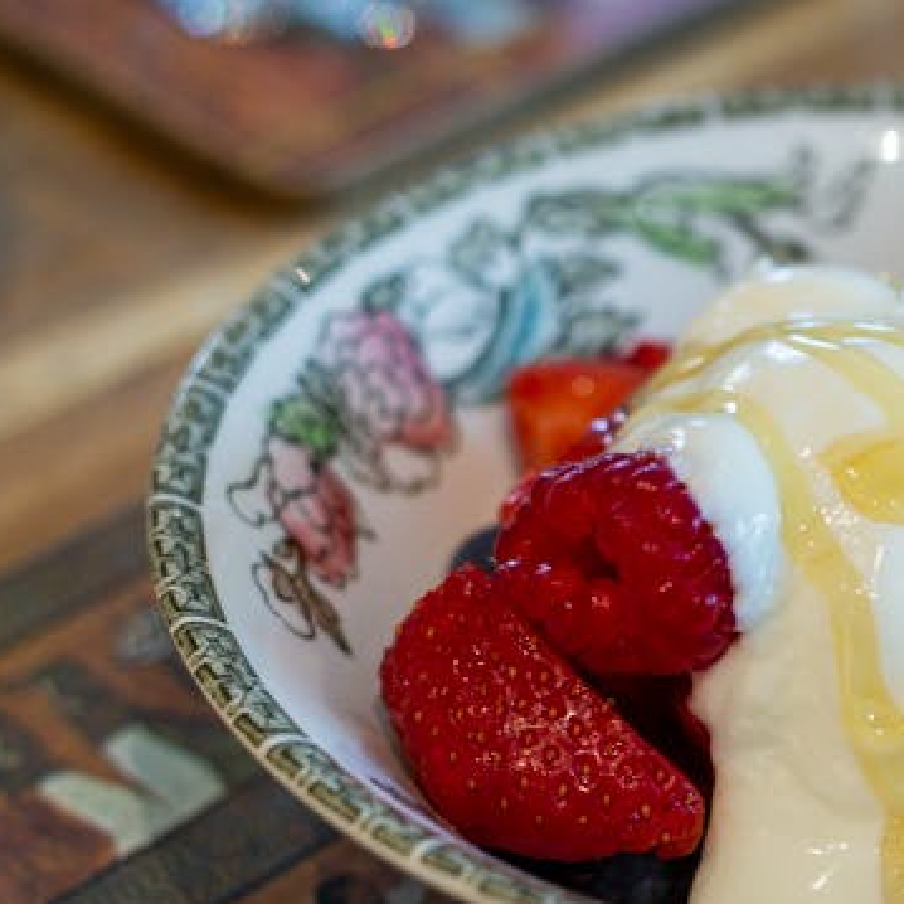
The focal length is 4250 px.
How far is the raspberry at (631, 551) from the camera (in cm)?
41.2
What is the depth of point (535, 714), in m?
0.41
